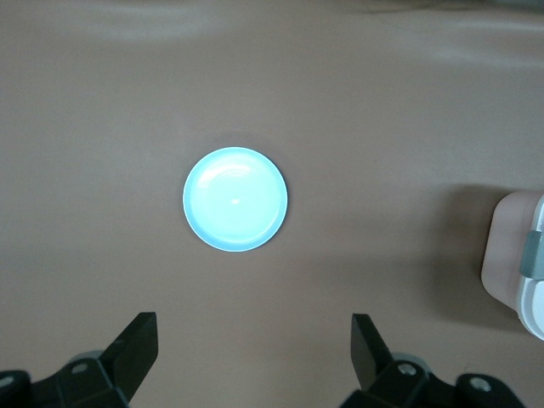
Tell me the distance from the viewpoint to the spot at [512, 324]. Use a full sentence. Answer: The estimated depth of the spot at [512, 324] from the camera is 23.8 inches.
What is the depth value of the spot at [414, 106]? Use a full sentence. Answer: From where the picture was taken, the spot at [414, 106] is about 23.1 inches away.
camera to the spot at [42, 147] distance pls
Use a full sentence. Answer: The distance between the lens and the spot at [42, 147] is 23.8 inches.
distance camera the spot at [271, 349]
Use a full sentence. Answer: The camera's distance to the spot at [271, 349] comes out to 24.3 inches.
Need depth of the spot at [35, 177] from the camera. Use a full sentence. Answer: In camera coordinates, the spot at [35, 177] has a depth of 23.9 inches.
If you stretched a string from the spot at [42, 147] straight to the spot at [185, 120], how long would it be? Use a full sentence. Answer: The spot at [185, 120] lies at a distance from the spot at [42, 147] of about 10.7 inches.
